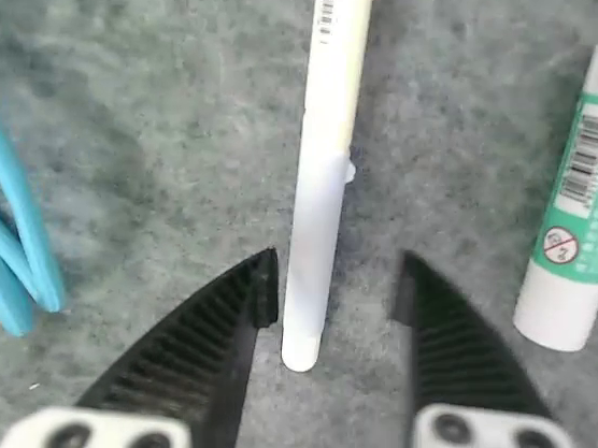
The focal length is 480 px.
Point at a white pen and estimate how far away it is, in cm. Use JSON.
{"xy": [316, 181], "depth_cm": 12.5}
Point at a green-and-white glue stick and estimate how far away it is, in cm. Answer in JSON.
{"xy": [587, 201], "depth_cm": 12.6}
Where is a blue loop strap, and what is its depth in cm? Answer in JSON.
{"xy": [12, 244], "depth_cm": 13.6}
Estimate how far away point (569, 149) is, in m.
0.13
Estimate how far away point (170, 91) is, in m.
0.13
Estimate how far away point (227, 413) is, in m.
0.09
